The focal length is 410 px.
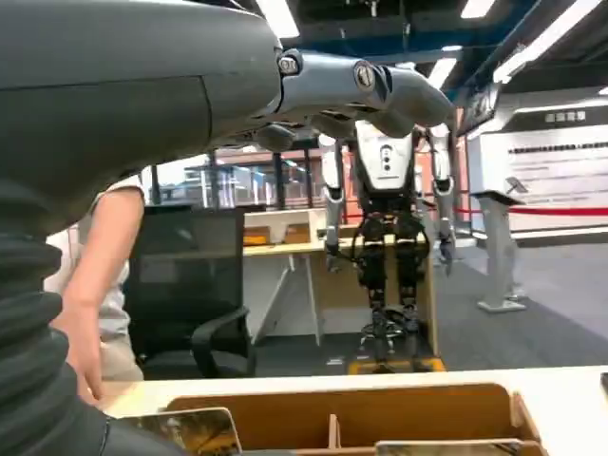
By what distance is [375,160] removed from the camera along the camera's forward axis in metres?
1.95

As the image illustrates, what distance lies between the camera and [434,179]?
1.97 meters

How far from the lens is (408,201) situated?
6.630ft

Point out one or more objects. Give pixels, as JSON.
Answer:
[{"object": "small screw", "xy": [288, 65]}]

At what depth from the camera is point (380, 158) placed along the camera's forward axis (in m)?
1.94

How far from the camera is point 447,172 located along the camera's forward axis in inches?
76.35
